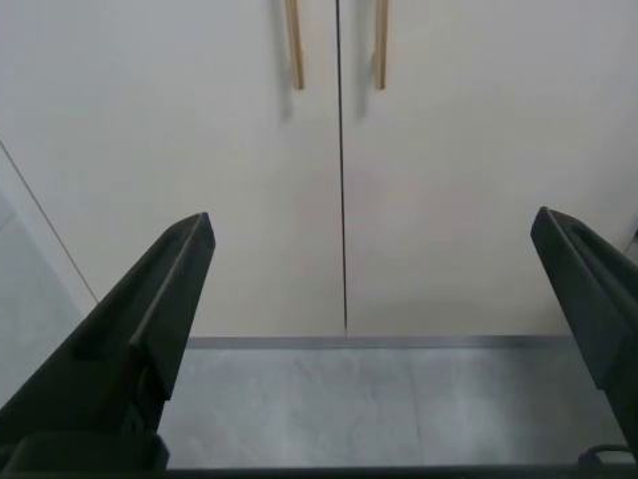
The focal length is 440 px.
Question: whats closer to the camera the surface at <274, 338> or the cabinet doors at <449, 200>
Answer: The cabinet doors at <449, 200>

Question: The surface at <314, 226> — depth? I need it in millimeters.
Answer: 554 millimeters

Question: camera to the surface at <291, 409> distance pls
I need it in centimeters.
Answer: 73.1 centimeters

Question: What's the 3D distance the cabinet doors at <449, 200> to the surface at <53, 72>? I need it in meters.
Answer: 0.438 meters

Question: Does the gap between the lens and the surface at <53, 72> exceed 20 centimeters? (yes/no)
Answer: Yes

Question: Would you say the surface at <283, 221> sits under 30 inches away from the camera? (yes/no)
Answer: Yes

